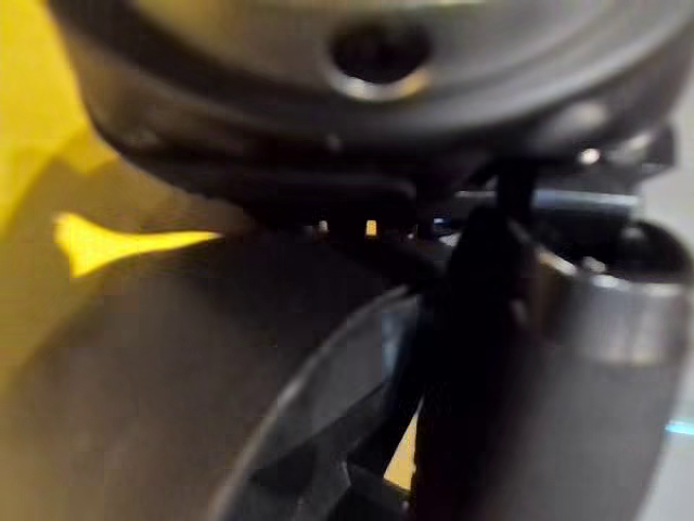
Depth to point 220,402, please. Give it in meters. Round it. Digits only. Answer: 0.08
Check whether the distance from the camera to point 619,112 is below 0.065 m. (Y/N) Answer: Y
